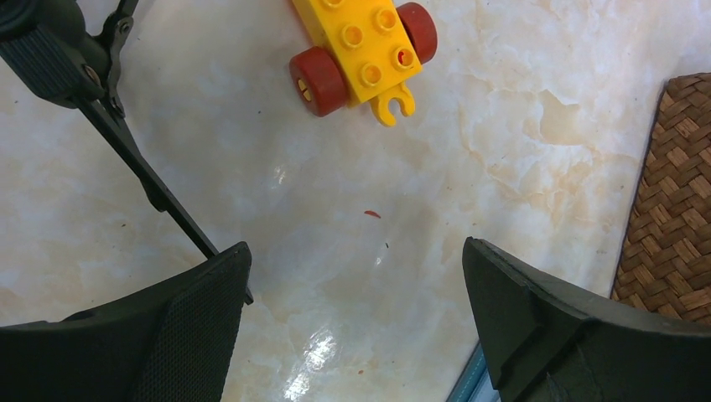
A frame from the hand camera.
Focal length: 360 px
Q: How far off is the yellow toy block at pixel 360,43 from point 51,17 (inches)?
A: Measured point to point, point 51,17 and the yellow toy block at pixel 360,43 are 3.6 inches apart.
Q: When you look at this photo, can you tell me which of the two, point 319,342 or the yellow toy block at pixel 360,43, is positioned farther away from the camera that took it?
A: Of point 319,342 and the yellow toy block at pixel 360,43, the more remote from the camera is point 319,342.
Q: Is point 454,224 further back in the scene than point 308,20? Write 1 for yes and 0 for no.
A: 1
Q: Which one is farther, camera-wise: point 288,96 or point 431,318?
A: Between point 431,318 and point 288,96, the one that lies farther from the camera is point 431,318.
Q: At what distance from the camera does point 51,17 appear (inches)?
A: The camera sees point 51,17 at a depth of 3.3 inches.
